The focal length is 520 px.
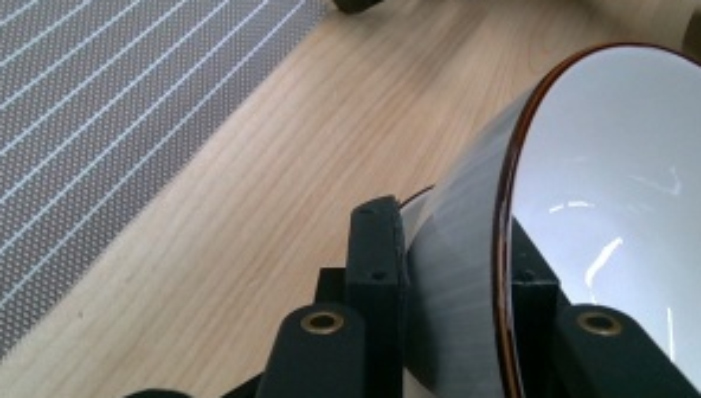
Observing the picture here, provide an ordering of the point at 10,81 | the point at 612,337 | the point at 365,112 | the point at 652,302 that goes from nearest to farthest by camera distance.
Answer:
the point at 612,337 → the point at 652,302 → the point at 10,81 → the point at 365,112

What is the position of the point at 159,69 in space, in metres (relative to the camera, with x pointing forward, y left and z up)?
(0.228, 0.081, 0.055)

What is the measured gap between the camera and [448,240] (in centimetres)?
8.9

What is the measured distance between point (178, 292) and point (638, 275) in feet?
0.551

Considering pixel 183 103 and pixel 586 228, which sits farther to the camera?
pixel 183 103

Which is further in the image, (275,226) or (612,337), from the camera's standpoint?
(275,226)

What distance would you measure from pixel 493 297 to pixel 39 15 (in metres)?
0.226

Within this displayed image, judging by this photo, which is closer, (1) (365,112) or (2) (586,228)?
(2) (586,228)

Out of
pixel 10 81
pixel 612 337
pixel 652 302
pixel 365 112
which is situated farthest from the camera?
pixel 365 112

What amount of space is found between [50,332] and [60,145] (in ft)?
0.232

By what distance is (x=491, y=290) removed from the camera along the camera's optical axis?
0.074 meters

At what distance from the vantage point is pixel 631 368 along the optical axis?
6.0cm

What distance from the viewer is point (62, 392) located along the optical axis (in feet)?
0.580

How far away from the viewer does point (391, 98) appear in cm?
26.1

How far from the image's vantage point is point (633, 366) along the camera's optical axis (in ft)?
0.198

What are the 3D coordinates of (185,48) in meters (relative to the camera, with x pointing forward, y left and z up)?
(0.235, 0.073, 0.067)

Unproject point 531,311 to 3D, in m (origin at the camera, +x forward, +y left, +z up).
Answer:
(0.076, -0.028, -0.017)

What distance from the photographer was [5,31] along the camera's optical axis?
21.3cm

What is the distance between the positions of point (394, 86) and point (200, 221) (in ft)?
0.391

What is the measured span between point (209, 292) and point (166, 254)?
0.072 feet

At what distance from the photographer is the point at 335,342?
0.068 meters

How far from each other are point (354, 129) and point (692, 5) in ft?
1.041

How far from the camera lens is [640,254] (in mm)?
172
